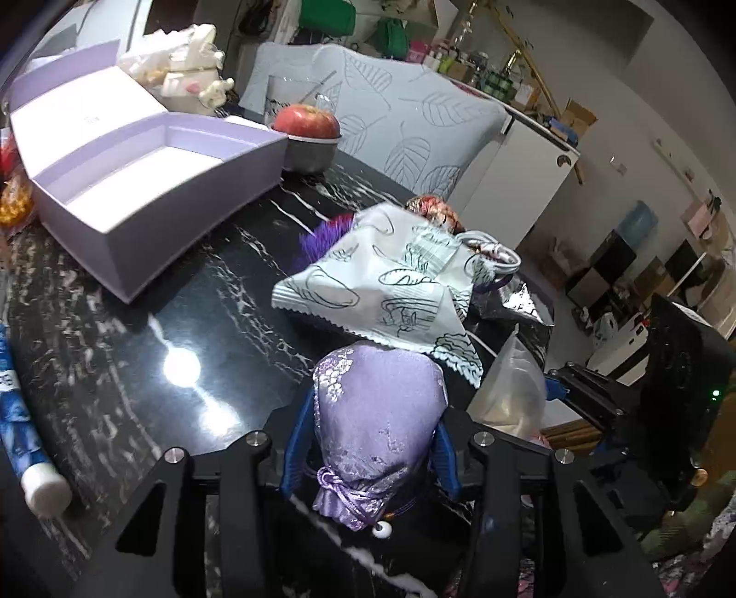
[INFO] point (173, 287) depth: 0.163 m
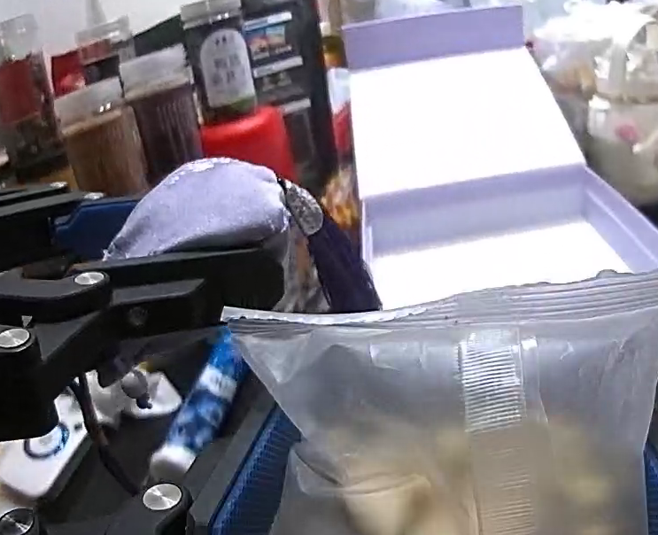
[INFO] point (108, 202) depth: 0.166 m
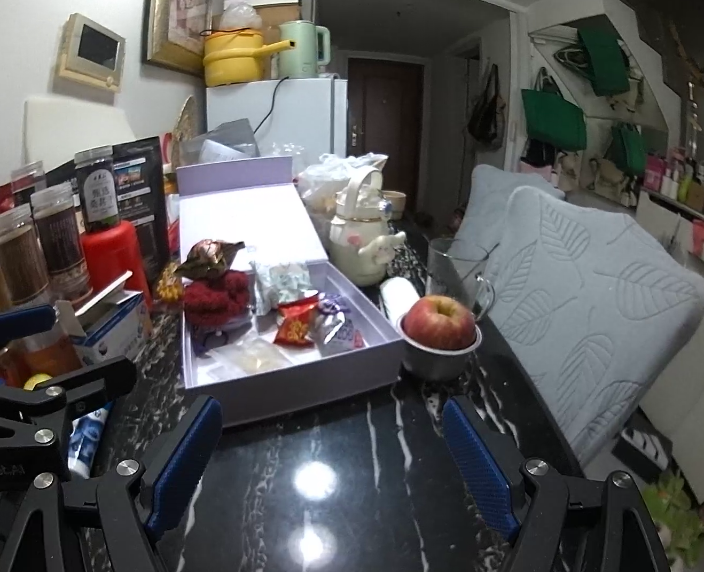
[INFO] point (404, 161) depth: 3.796 m
